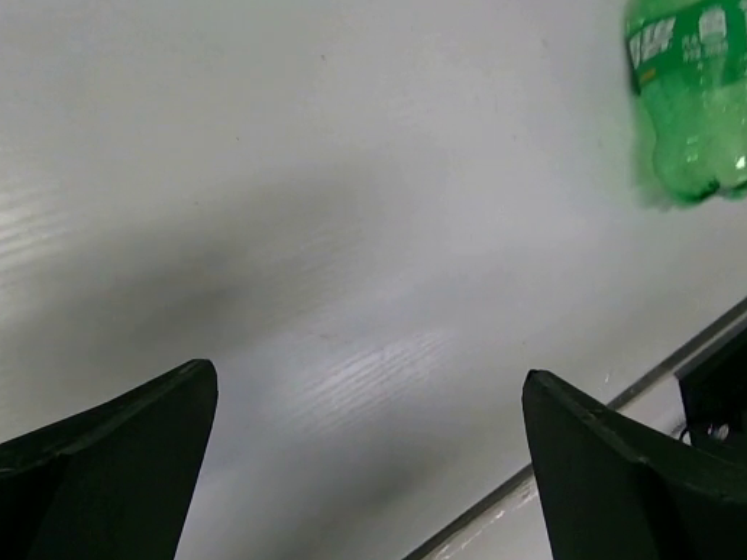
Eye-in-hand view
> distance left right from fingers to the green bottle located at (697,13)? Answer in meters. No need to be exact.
0.15 meters right
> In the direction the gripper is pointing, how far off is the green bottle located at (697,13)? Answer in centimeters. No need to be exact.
21 centimeters
